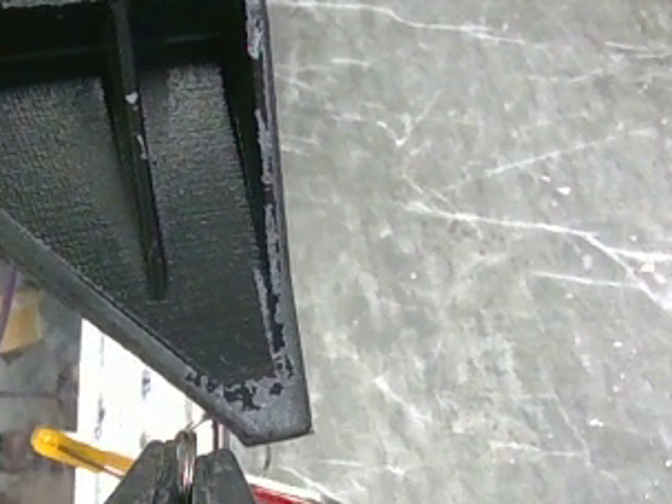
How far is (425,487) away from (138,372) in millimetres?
192

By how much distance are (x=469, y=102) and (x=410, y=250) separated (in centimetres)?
10.9

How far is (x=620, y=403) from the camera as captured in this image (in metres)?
0.488

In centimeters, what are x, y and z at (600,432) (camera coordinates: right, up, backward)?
(14.2, -9.8, -48.3)

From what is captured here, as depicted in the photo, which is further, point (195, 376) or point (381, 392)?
point (381, 392)

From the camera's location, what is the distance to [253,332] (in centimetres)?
15.2

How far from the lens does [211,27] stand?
15.2 cm

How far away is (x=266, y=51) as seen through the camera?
0.489ft

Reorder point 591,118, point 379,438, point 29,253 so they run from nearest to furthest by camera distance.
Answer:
point 29,253
point 379,438
point 591,118

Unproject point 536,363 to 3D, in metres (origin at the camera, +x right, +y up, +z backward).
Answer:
(0.112, -0.064, -0.505)

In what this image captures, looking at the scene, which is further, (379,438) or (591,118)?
(591,118)

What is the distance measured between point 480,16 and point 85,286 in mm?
512

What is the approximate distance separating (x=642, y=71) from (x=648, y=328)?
0.167 metres

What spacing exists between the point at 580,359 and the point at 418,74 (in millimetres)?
218

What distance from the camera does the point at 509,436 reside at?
1.603 feet

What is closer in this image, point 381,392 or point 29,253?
point 29,253

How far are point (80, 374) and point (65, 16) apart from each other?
1.434 ft

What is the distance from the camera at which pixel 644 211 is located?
1.753 feet

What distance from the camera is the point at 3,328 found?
1.870 feet

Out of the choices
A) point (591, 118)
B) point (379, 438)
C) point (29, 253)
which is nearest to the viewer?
point (29, 253)

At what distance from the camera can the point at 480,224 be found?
0.546 metres

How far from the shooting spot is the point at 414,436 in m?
0.496

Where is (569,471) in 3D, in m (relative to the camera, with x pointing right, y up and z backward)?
(0.125, -0.119, -0.476)
